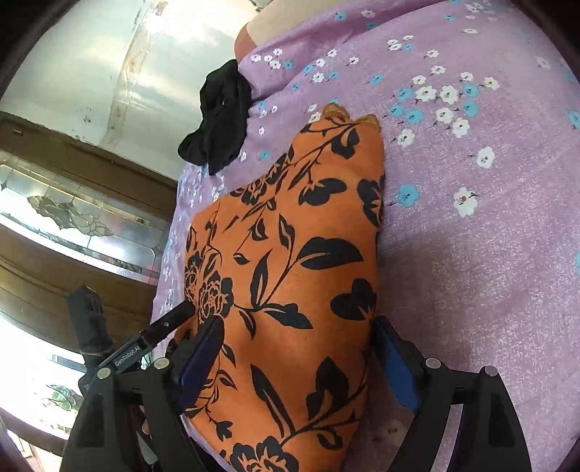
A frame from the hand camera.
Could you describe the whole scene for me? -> A black gripper is at an orange, cushion-like item printed with dark leaves, which rests on a purple sheet dotted with white and blue flowers. A crumpled black cloth lies further back. On the left there are brown frames around decorated glass panes.
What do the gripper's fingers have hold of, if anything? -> The black fingers are on either side of an orange, cushion-like fabric item with a black leaf and flower pattern.
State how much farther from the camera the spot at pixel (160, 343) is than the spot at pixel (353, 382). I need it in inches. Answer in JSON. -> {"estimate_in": 13}
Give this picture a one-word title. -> Cushion
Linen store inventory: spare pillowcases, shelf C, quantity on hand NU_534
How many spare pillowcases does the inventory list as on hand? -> The inventory lists NU_534 spare pillowcases on hand.
